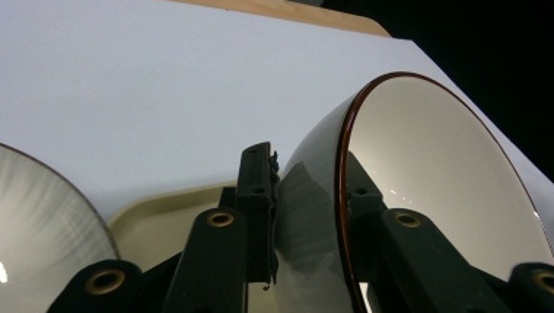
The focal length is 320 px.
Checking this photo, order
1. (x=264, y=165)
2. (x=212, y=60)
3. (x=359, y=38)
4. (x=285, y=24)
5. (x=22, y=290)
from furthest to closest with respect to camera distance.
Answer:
(x=359, y=38) → (x=285, y=24) → (x=212, y=60) → (x=22, y=290) → (x=264, y=165)

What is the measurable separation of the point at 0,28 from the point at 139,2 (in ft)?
0.41

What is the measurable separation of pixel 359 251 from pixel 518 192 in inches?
4.80

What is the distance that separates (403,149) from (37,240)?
7.09 inches

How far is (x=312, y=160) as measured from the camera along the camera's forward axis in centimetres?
9.0

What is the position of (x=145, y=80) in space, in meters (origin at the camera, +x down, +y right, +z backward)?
(-0.060, -0.105, -0.247)

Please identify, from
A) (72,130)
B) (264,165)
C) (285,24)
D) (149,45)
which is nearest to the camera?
(264,165)

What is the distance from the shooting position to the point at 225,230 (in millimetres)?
67

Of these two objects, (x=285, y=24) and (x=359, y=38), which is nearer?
(x=285, y=24)

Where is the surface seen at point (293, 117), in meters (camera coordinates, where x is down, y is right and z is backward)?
(-0.037, 0.015, -0.303)

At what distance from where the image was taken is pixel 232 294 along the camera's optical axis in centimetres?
5.1

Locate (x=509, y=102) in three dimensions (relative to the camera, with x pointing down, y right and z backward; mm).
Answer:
(-150, 648, -903)

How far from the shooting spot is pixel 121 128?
0.21 metres

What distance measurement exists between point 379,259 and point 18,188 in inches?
6.19

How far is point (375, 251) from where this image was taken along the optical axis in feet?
0.23

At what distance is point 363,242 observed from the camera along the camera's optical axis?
77 millimetres

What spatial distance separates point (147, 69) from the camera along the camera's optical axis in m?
0.26

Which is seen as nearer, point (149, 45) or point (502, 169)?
point (502, 169)

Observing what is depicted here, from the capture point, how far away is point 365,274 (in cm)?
7.6

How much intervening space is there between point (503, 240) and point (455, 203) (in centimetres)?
2.6

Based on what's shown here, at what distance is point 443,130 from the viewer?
0.16 m

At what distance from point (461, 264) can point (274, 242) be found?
0.05 m
